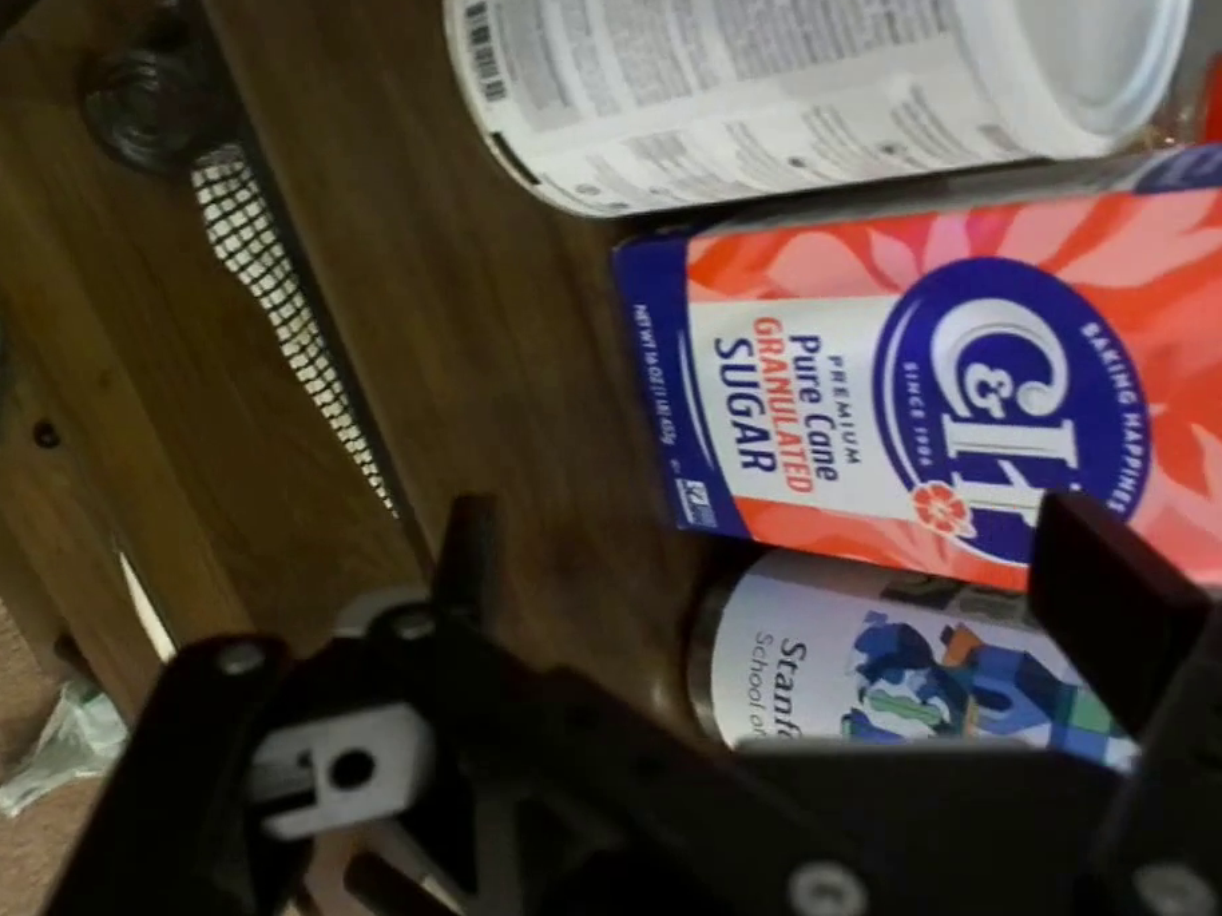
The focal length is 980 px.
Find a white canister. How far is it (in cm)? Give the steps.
Position in the image: (689, 78)
Endpoints: (461, 84), (1166, 84)
Size in the image = 1166 − 461 = 705 px
Actual size ≈ 16.1 cm
Distance from the camera = focal length × actual size / size in the image = 980 × 16.1 / 705 = 22.4 cm
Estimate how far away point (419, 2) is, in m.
0.25
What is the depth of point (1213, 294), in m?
0.18
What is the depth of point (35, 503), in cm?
90.6
